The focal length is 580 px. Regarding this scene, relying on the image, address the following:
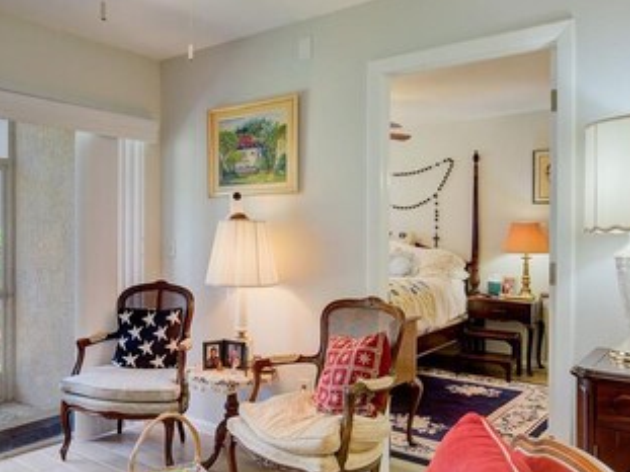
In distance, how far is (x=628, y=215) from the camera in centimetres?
222

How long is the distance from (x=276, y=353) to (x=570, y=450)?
242cm

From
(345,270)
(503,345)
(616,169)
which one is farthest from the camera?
(503,345)

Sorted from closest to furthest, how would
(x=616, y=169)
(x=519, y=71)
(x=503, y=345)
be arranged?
(x=616, y=169) < (x=519, y=71) < (x=503, y=345)

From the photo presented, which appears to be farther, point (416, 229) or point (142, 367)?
point (416, 229)

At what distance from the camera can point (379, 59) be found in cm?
315

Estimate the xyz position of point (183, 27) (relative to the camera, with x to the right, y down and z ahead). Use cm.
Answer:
(-80, -124, 332)

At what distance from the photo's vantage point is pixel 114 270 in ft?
12.3

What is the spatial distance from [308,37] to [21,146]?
2.10 m

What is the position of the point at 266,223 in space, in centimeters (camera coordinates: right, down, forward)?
(-32, -7, 348)

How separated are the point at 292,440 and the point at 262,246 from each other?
1175 mm

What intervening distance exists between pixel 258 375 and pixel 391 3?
2066 mm

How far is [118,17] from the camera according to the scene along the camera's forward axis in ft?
10.2

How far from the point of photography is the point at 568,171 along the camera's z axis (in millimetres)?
2687

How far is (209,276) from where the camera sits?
10.9 ft

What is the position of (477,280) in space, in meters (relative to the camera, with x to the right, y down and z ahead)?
(1.56, 0.45, 6.25)

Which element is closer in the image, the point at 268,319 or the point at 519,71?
the point at 268,319

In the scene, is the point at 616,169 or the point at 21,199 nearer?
the point at 616,169

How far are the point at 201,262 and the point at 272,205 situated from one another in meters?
0.67

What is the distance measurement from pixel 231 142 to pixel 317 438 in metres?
1.92

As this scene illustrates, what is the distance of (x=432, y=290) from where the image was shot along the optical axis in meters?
5.10

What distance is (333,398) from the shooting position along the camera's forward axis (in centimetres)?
277

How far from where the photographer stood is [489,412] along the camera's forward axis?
4343 mm
